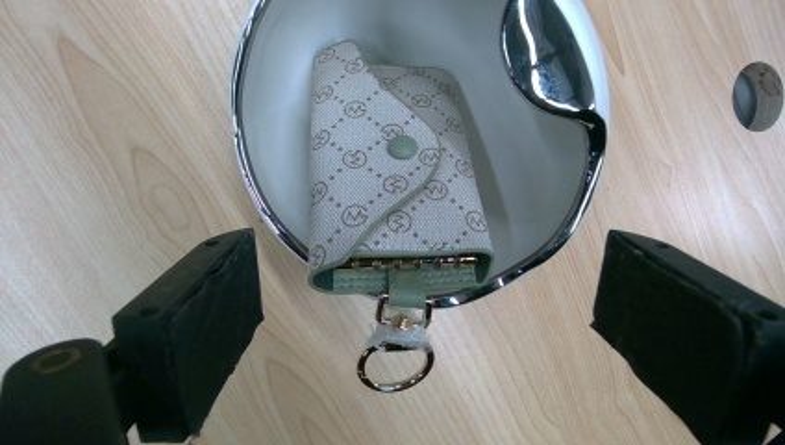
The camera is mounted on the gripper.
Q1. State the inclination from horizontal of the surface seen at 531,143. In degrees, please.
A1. 74

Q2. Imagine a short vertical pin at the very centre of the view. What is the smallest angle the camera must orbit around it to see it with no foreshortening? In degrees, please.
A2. 75

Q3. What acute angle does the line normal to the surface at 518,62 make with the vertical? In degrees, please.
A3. 12

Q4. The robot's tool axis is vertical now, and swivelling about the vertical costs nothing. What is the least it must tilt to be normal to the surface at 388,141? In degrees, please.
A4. 38

